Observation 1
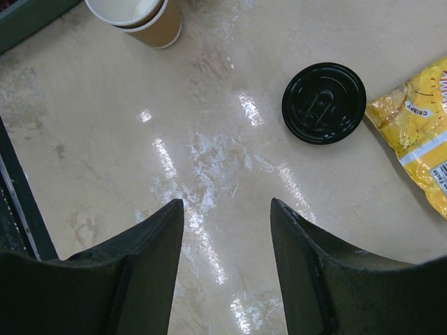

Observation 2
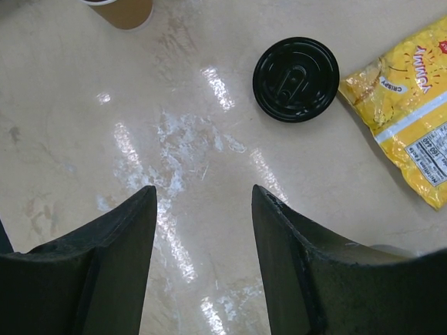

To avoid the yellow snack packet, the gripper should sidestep left.
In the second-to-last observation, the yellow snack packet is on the right.
